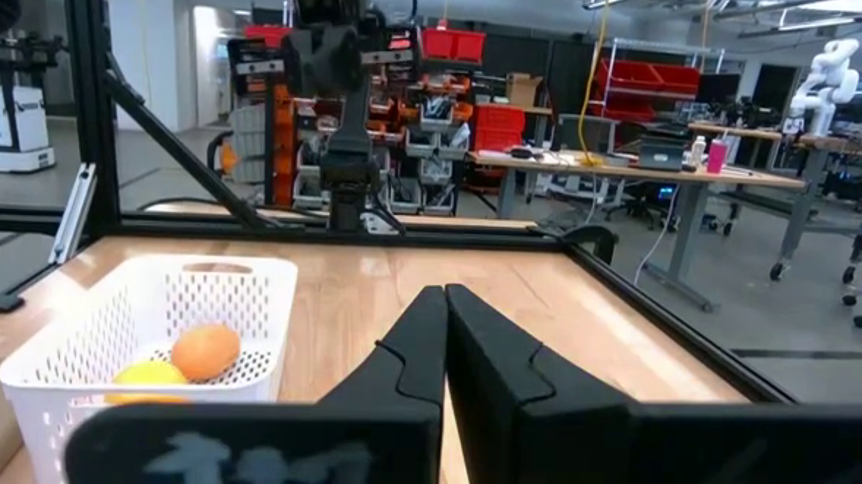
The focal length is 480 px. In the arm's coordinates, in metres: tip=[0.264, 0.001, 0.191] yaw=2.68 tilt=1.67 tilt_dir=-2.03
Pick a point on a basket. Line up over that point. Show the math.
Basket: pixel (164, 294)
Spot straight below the gripper: below the image
Error right in the image ≈ -0.210 m
Error up in the image ≈ 0.296 m
Image right, in the arm's axes = (cos(yaw), sin(yaw)) = (cos(2.68), sin(2.68)) = (-0.895, 0.445)
Image up, in the arm's axes = (-sin(yaw), cos(yaw)) = (-0.445, -0.895)
Move = error right × image right + error up × image up = -0.210 × (-0.895, 0.445) + 0.296 × (-0.445, -0.895) = (0.056, -0.358) m
Goal = tip + move = (0.264, 0.001) + (0.056, -0.358) = (0.320, -0.357) m
Distance to move = √(0.056² + (-0.358)²) = 0.362 m
Lined up already (within 0.02 m)? 0.362 ≥ 0.02, so no
